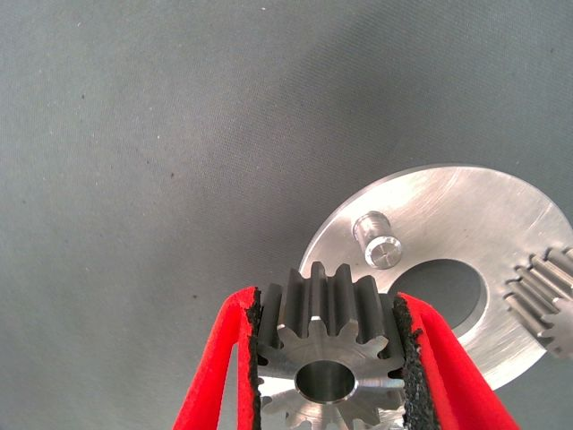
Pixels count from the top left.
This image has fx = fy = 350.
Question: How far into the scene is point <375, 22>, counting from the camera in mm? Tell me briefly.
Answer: About 128 mm from the camera.

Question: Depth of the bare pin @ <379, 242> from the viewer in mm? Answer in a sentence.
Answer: I'd estimate 127 mm.

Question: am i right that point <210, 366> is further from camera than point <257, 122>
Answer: no

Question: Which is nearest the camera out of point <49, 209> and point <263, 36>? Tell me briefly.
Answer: Point <263, 36>, I think.

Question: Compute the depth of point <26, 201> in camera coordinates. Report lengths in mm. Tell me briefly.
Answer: 152 mm.

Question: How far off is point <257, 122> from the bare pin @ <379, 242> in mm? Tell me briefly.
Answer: Somewhere around 67 mm.

